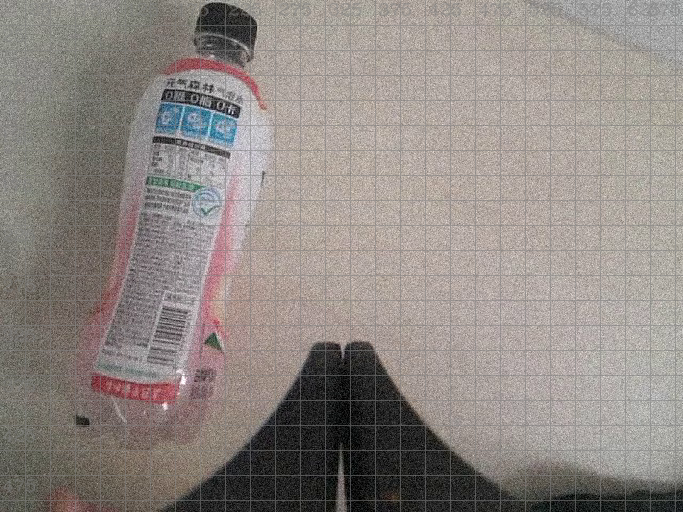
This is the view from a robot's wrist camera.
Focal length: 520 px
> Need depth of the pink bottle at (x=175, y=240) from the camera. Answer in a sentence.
I'd say 9.2 in.
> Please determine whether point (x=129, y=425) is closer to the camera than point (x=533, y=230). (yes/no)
yes
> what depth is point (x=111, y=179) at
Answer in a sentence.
The depth is 11.7 in.
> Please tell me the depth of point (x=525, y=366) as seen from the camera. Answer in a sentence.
I'd estimate 12.9 in.
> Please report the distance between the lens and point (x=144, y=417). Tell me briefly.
Roughly 8.9 in.
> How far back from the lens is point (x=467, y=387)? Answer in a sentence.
The depth is 12.6 in.
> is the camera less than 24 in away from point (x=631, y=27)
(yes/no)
yes
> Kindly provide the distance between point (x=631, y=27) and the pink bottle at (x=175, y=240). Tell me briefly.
Estimated: 12.5 in.
